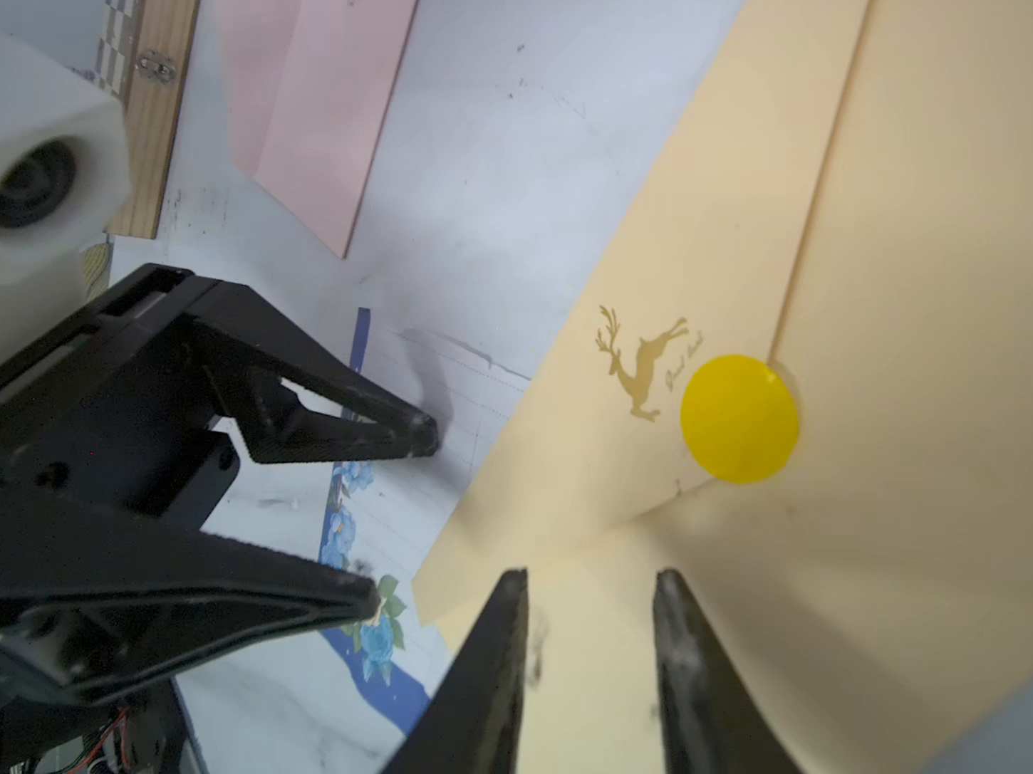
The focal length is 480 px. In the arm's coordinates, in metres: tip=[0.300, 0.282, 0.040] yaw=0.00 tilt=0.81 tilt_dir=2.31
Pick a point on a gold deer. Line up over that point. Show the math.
Gold deer: at (640, 372)
Where the gripper would land: (652, 562)
Error right in the image ~ -0.002 m
Error up in the image ~ 0.044 m
Image right, in the arm's axes = (cos(yaw), sin(yaw)) = (cos(0.00), sin(0.00)) = (1.000, 0.000)
Image up, in the arm's axes = (-sin(yaw), cos(yaw)) = (0.000, 1.000)
Move = error right * image right + error up * image up = -0.002 * (1.000, 0.000) + 0.044 * (0.000, 1.000) = (-0.002, 0.044) m
New position = tip + move = (0.300, 0.282) + (-0.002, 0.044) = (0.298, 0.326) m
Length of the move = sqrt((-0.002)**2 + 0.044**2) = 0.044 m
Lined up to begin with (within 0.02 m)? 0.044 >= 0.02, so no
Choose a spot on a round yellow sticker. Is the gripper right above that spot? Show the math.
Round yellow sticker: at (739, 417)
Where the gripper would land: (652, 562)
Error right in the image ~ 0.022 m
Error up in the image ~ 0.034 m
Image right, in the arm's axes = (cos(yaw), sin(yaw)) = (cos(0.00), sin(0.00)) = (1.000, 0.000)
Image up, in the arm's axes = (-sin(yaw), cos(yaw)) = (0.000, 1.000)
Move = error right * image right + error up * image up = 0.022 * (1.000, 0.000) + 0.034 * (0.000, 1.000) = (0.022, 0.034) m
New position = tip + move = (0.300, 0.282) + (0.022, 0.034) = (0.322, 0.316) m
Length of the move = sqrt(0.022**2 + 0.034**2) = 0.040 m
Lined up (within 0.02 m)? 0.040 >= 0.02, so no
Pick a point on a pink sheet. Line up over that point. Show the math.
Pink sheet: at (318, 67)
Where the gripper would land: (652, 562)
Error right in the image ~ -0.176 m
Error up in the image ~ 0.181 m
Image right, in the arm's axes = (cos(yaw), sin(yaw)) = (cos(0.00), sin(0.00)) = (1.000, 0.000)
Image up, in the arm's axes = (-sin(yaw), cos(yaw)) = (0.000, 1.000)
Move = error right * image right + error up * image up = -0.176 * (1.000, 0.000) + 0.181 * (0.000, 1.000) = (-0.176, 0.181) m
New position = tip + move = (0.300, 0.282) + (-0.176, 0.181) = (0.124, 0.463) m
Length of the move = sqrt((-0.176)**2 + 0.181**2) = 0.252 m
Lined up to begin with (within 0.02 m)? 0.252 >= 0.02, so no
